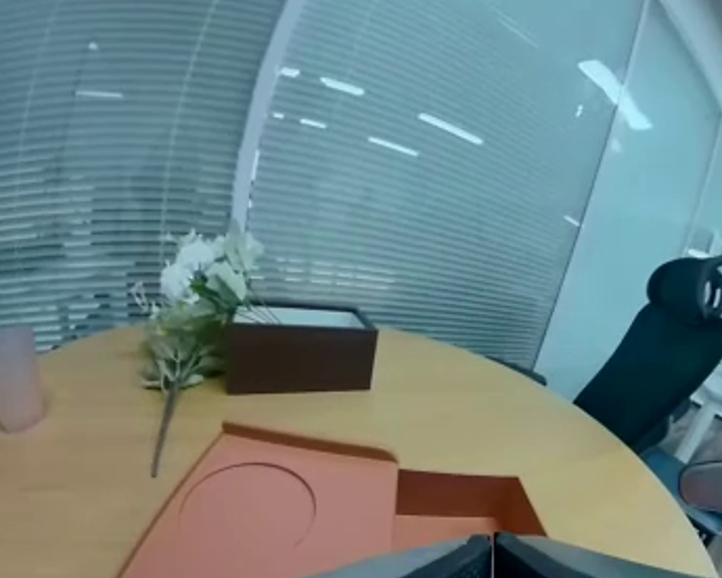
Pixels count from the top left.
(1) For this image, determine the depth of the spot at pixel <206, 556>. In centimeters, please.
Solution: 13.1
(2) When you look at this photo, can you tell me which of the two, the spot at pixel <377, 313> or the spot at pixel <204, 482>, is positioned farther away from the camera that took it?
Solution: spot at pixel <377, 313>
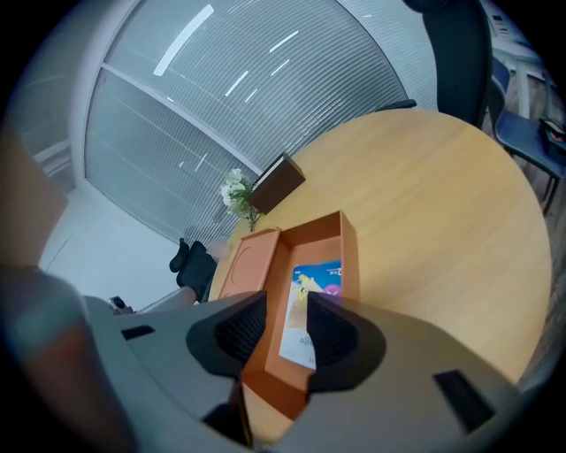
(3) For this image, determine the depth of the spot at pixel <239, 318>. In centimeters, please.
Solution: 6.2
(4) When you look at this photo, can you tell me which of the two, the spot at pixel <182, 174> or the spot at pixel <371, 226>, is positioned farther away from the camera that took it?
Solution: spot at pixel <182, 174>
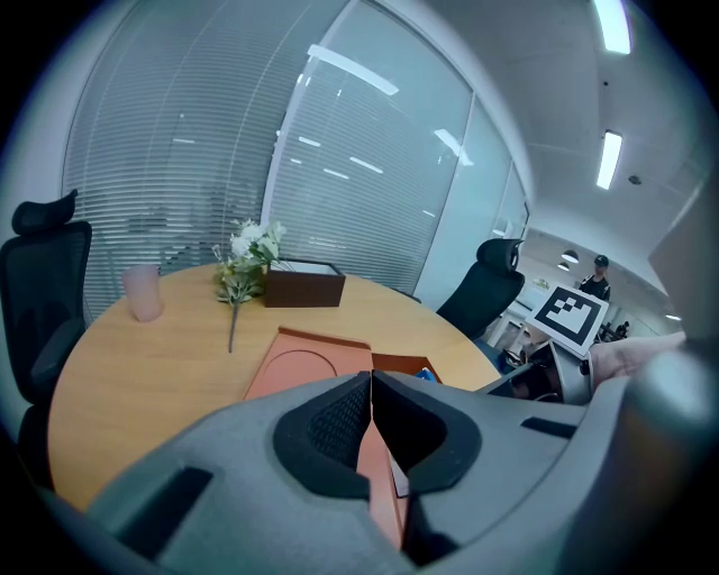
(5) For this image, determine the depth of the spot at pixel <461, 197>. In centimeters, please.
Solution: 115.0
(6) When you look at this photo, can you tell me which of the two, the spot at pixel <293, 236> or the spot at pixel <300, 264>, is positioned farther away from the camera that took it?
Solution: spot at pixel <293, 236>
